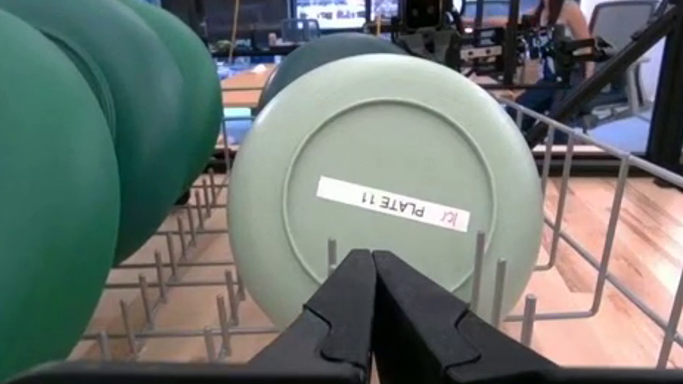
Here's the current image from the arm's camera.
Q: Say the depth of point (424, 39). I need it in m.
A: 0.519
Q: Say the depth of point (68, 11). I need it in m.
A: 0.329
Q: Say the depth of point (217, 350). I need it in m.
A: 0.319
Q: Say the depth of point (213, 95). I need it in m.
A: 0.431
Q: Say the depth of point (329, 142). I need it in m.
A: 0.255
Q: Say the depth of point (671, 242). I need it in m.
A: 0.432
